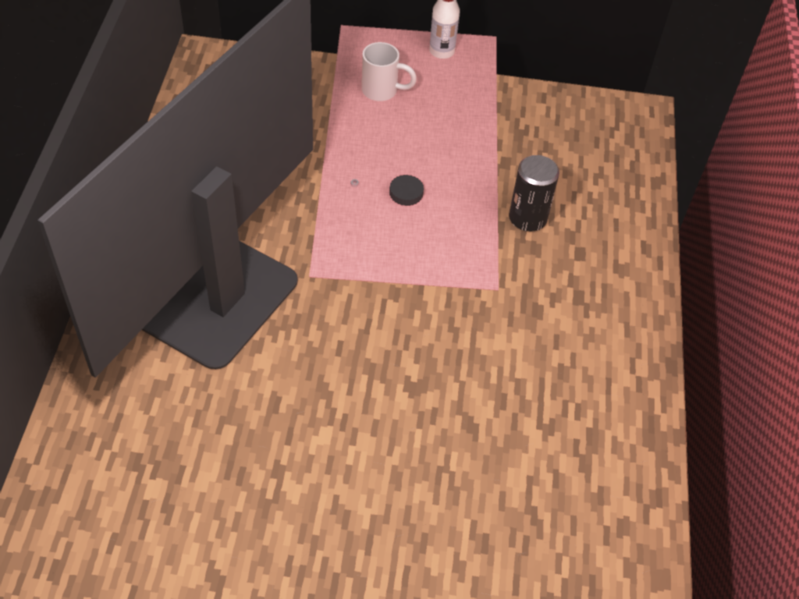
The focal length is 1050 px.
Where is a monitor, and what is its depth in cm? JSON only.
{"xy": [190, 207], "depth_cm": 141.4}
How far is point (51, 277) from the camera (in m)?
1.504
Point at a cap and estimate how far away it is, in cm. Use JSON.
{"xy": [406, 189], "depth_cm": 177.0}
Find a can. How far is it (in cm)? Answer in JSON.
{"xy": [534, 193], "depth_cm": 167.0}
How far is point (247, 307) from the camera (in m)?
1.616
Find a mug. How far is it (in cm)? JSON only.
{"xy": [383, 72], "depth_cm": 186.3}
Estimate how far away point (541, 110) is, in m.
1.927
